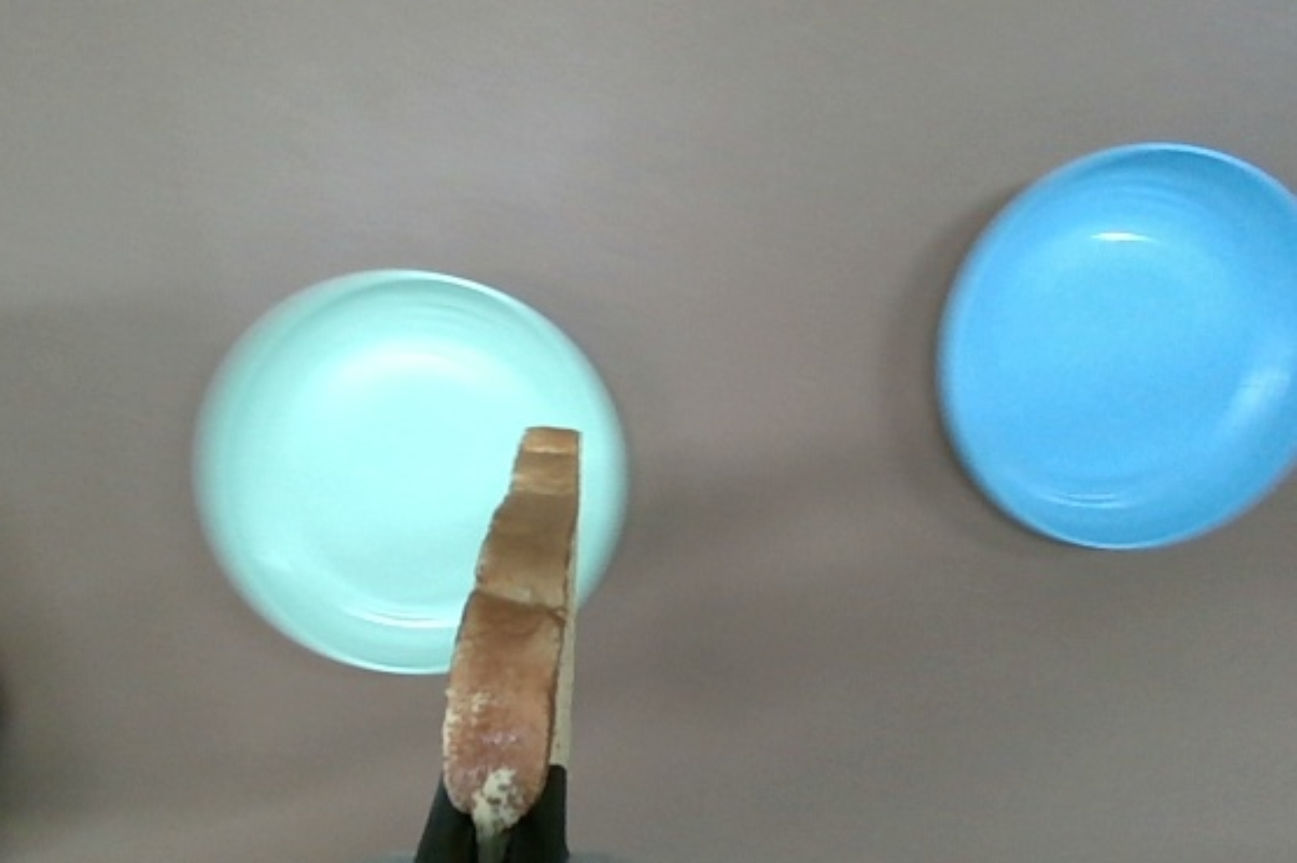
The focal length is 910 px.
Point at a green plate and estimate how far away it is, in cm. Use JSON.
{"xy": [365, 467], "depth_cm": 46.7}
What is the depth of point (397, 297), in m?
0.444
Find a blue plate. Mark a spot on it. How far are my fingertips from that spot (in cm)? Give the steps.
Where the fingertips would meet: pixel (501, 818), depth ≈ 16.4 cm
Blue plate: pixel (1123, 346), depth ≈ 45.8 cm
Forward = object depth - fingertip depth = 45.8 - 16.4 = 29.4 cm
Right of the fingertips ≈ 29.9 cm
Down from the fingertips ≈ -12.9 cm
Total distance = √(forward² + right² + down²) = √(29.4² + 29.9² + (-12.9)²) = 43.9 cm
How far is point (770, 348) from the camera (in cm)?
46.4
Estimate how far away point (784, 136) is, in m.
0.447
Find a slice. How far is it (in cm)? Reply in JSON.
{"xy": [516, 642], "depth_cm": 14.1}
